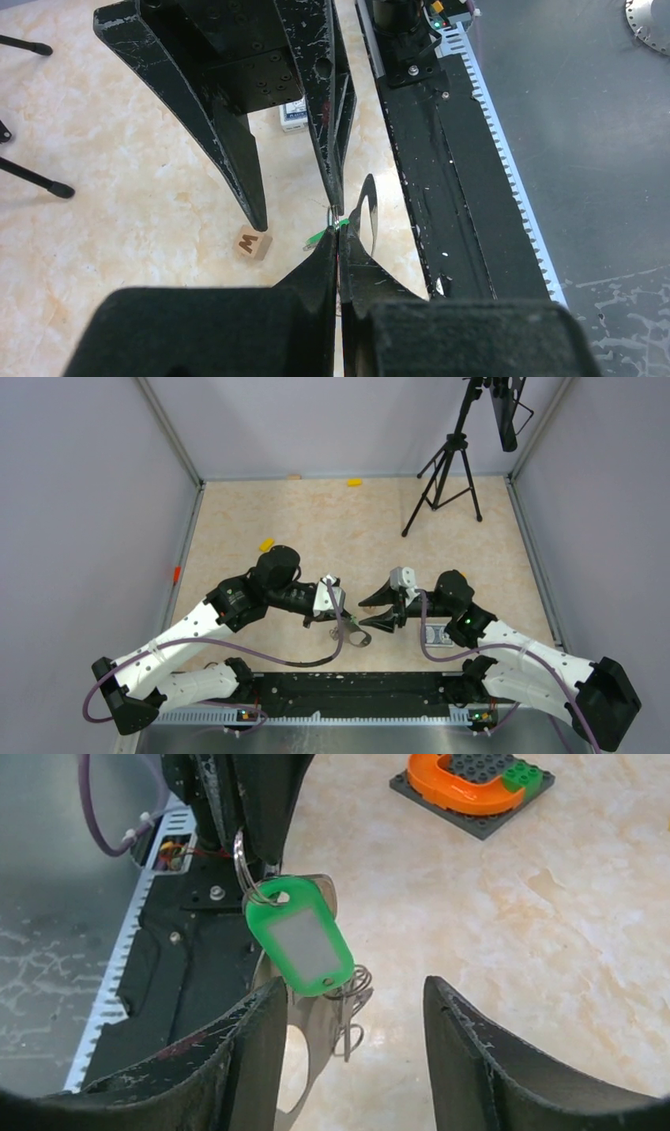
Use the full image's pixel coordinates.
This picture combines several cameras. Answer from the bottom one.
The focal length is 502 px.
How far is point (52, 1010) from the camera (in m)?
0.38
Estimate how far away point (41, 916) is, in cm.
44.4
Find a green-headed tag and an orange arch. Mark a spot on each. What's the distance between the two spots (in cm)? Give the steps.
Green-headed tag: at (301, 934), depth ≈ 14.3 cm
Orange arch: at (467, 789), depth ≈ 50.0 cm
Offset across the image ≈ 18.0 cm
Depth offset = 50.0 - 14.3 = 35.7 cm
Straight-line distance = √(offset across the image² + depth offset²) = √(18.0² + 35.7²) = 40.0 cm
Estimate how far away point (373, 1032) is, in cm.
36.9
